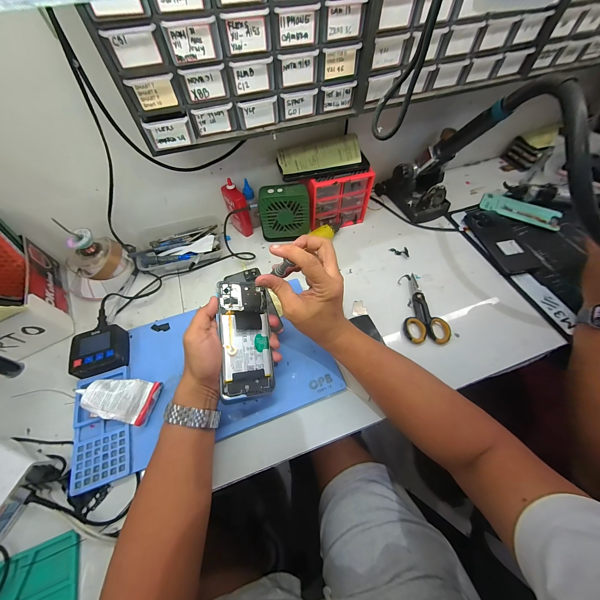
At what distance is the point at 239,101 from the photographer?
309 mm

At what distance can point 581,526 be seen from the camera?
0.671 feet

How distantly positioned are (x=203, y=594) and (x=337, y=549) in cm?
36.3

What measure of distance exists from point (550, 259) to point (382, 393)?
1.619ft

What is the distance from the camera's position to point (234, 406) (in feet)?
1.22

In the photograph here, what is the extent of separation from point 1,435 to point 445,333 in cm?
68.0

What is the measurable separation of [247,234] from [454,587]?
0.72 metres

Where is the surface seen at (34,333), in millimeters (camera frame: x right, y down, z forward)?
(-417, 52, 397)

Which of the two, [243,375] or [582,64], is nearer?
[243,375]

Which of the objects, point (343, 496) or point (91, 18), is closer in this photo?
point (91, 18)

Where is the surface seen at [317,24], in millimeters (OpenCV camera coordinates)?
(19, -303, 278)

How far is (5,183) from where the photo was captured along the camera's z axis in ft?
1.33

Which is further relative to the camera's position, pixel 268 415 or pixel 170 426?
pixel 268 415

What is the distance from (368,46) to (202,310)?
385mm

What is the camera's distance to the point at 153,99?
11.18 inches

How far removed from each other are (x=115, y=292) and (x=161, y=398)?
0.23m

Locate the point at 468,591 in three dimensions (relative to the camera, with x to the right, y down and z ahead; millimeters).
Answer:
(265, 460, 399)

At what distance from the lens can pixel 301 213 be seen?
0.50 meters

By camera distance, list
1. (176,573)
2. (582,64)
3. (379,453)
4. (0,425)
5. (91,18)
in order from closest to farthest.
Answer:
(91,18) → (176,573) → (0,425) → (582,64) → (379,453)

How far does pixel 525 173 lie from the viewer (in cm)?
65.7

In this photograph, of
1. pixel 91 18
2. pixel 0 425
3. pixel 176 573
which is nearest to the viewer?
pixel 91 18

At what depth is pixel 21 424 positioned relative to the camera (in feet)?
1.21

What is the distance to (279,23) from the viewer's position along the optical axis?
0.880 ft
